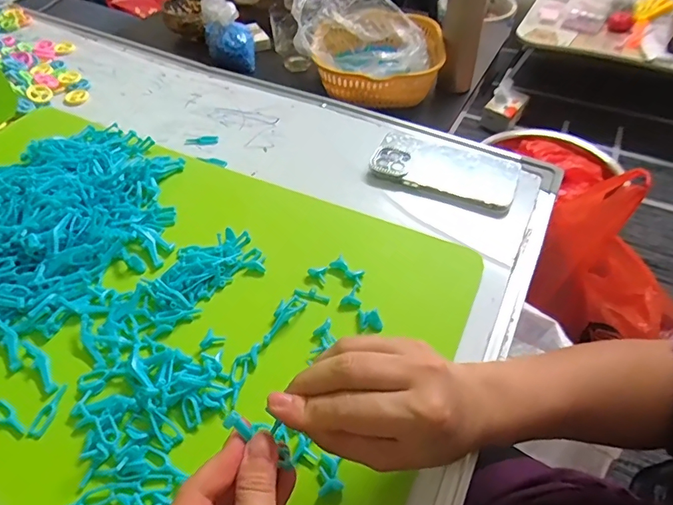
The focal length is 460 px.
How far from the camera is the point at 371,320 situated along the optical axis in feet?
1.30

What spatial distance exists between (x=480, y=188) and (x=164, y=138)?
1.261 ft

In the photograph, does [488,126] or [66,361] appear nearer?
[66,361]

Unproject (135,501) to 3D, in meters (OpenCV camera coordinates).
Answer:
(-0.131, 0.161, 0.313)

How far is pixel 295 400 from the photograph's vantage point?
10.31 inches

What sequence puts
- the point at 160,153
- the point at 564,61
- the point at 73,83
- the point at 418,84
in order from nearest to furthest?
the point at 160,153, the point at 73,83, the point at 418,84, the point at 564,61

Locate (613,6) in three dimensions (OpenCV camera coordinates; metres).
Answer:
(0.708, -0.629, 1.130)

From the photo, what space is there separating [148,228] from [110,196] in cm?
5.7

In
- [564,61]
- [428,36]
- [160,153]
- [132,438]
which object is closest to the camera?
[132,438]

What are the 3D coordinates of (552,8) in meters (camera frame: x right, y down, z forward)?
(0.602, -0.679, 1.236)

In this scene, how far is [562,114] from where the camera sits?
139.7 cm

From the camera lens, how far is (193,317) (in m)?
0.41

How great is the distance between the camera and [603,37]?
1.12m

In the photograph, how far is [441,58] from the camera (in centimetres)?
72.1

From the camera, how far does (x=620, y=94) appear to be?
1418 millimetres

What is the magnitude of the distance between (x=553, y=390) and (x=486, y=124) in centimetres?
113.9

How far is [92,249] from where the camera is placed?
1.421 ft

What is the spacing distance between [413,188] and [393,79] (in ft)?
0.87

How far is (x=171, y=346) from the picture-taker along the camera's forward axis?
392 millimetres

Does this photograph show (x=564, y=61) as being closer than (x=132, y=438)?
No

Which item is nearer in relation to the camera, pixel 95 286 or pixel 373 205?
pixel 95 286

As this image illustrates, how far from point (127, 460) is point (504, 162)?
458 mm

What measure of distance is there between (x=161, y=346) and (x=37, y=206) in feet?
0.63
